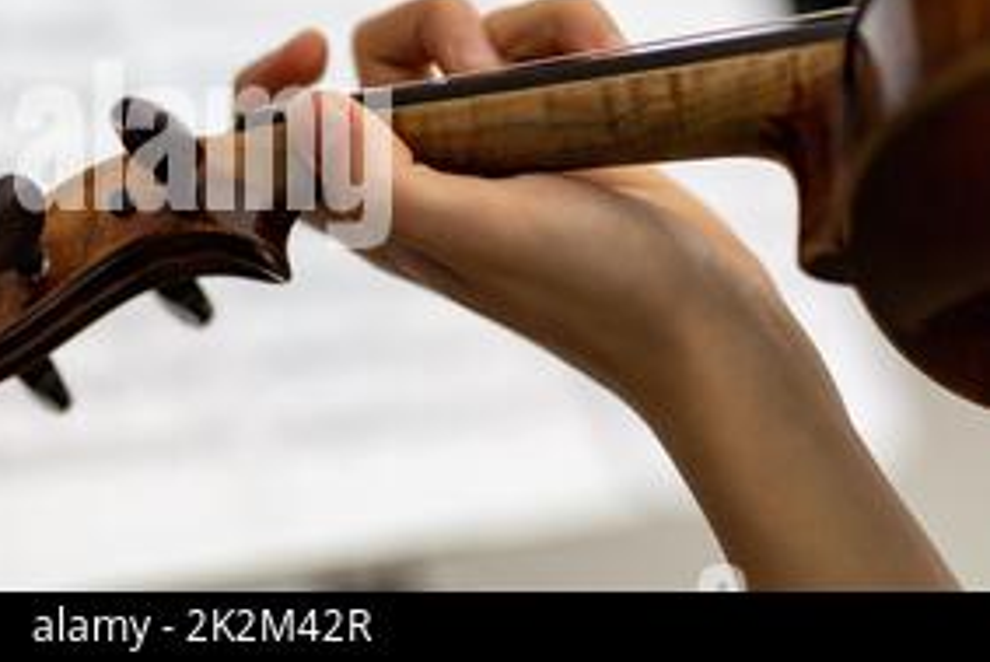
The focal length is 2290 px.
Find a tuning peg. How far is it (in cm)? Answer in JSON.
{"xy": [8, 229], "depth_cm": 49.7}
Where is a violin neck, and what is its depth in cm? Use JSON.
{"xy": [638, 106], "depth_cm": 48.1}
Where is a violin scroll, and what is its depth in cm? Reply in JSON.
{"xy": [15, 274], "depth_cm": 51.1}
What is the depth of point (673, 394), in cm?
49.7
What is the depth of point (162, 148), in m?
0.502
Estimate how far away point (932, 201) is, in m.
0.428
